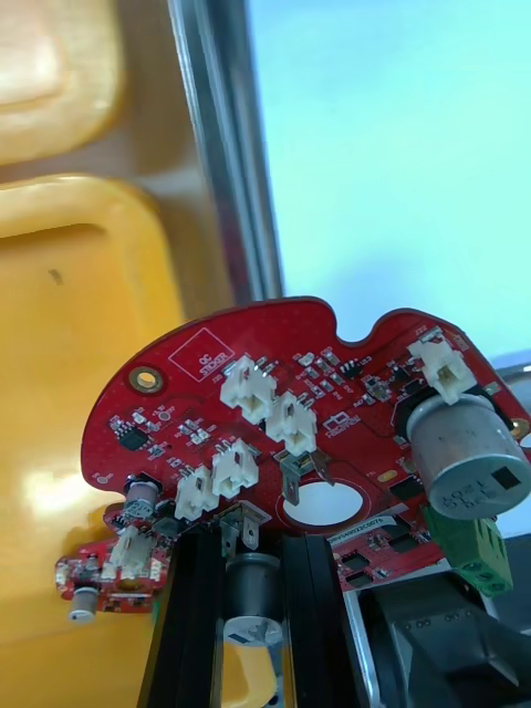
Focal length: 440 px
(1) Which of the two, the spot at (42, 471) or the spot at (260, 123), is further from the camera? Answer in a sentence.
Solution: The spot at (42, 471) lies farther out.
(2) If I'm looking through this camera, how far away is the spot at (345, 189) (millimeters)? A rough figure will do. Answer in a sentence.
Solution: The camera is 203 mm from the spot at (345, 189).
(3) How much is the distance from the spot at (435, 96) to the spot at (260, 123) (millimeters)? A rough figure will do. Tell me briefly.
Solution: About 79 mm.
(4) Camera distance of the spot at (266, 665) (millimeters)? A rough figure will do. Tell me briefly.
Solution: About 244 mm.
(5) In this image, is the spot at (360, 247) over 120 mm away from the camera? Yes or no?
Solution: yes
(6) From the camera, how far is the spot at (435, 96) (millimeters)? A rough figure will do. Tell me briefly.
Solution: Roughly 191 mm from the viewpoint.
(7) Where along the depth axis is the spot at (446, 212), counting from the camera (millimeters)? A rough figure will do. Answer in a sentence.
Solution: I'd say 213 mm.
(8) Distance, the spot at (345, 189) to the spot at (360, 247) (millimeters)? A rough figure will do. Tell me briefly.
Solution: About 29 mm, straight-line.
